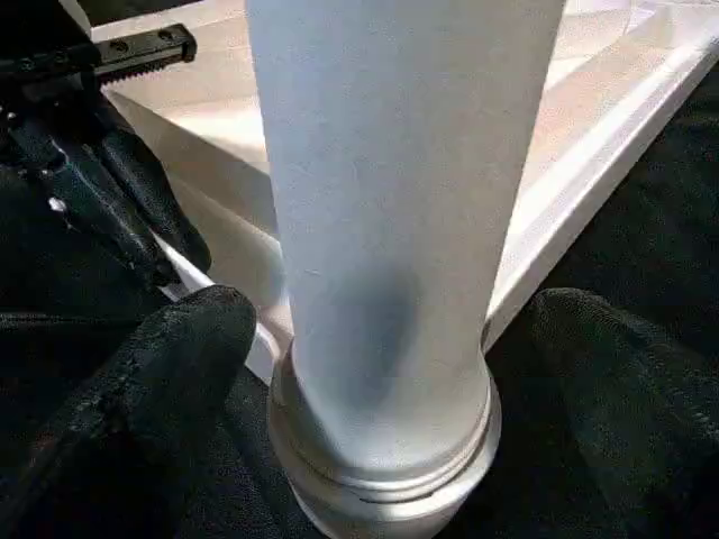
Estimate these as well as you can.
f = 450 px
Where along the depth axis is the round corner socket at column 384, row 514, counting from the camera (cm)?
10.7 cm
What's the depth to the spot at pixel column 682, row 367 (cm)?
6.3 cm
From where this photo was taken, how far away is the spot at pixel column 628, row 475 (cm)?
6.9 cm
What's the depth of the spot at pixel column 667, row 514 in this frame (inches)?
2.4 in
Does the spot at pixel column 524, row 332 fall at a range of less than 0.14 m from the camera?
no
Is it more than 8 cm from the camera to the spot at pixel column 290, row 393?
yes
